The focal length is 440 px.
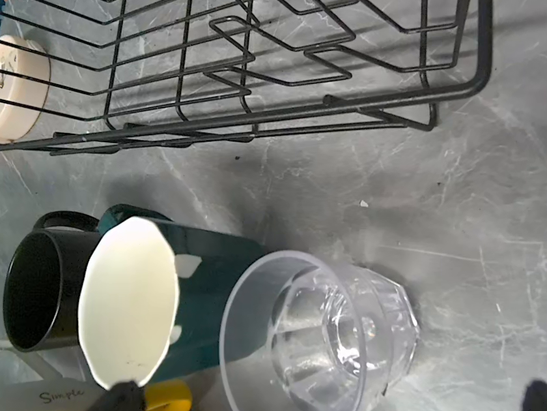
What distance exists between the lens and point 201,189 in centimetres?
39.2

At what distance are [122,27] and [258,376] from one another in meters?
0.407

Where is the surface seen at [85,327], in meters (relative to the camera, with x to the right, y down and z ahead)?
(-0.103, 0.062, 0.271)

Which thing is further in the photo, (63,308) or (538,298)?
(63,308)

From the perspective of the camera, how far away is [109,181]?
480mm

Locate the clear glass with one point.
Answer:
(312, 345)

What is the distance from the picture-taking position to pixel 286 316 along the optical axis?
27.3cm

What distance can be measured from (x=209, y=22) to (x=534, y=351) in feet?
1.164

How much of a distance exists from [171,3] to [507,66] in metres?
0.342

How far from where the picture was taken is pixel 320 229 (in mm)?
312

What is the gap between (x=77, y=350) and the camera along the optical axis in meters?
0.474

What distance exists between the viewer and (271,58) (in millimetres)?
354

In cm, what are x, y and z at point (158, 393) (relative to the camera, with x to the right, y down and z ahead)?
(-7.2, 11.2, 31.1)

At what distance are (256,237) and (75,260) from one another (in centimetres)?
12.7

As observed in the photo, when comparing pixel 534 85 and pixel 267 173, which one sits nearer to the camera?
pixel 534 85

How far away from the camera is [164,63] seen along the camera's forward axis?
444mm

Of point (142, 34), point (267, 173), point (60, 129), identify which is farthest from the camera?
point (60, 129)

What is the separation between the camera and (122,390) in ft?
0.317
